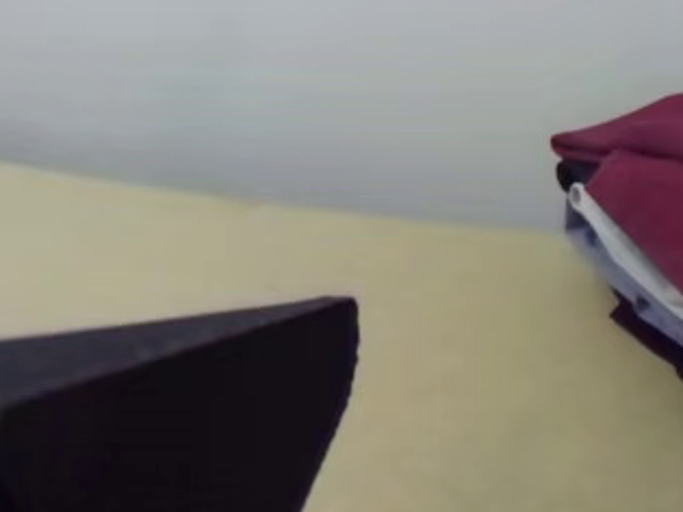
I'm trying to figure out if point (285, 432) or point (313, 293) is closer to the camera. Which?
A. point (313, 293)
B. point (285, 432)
B
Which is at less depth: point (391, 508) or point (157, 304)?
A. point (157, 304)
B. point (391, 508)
B
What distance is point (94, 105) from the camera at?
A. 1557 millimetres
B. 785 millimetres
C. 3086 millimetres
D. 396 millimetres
B
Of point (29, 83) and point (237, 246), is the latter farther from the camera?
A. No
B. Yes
A
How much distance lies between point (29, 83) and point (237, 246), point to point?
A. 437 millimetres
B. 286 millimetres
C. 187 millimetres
A
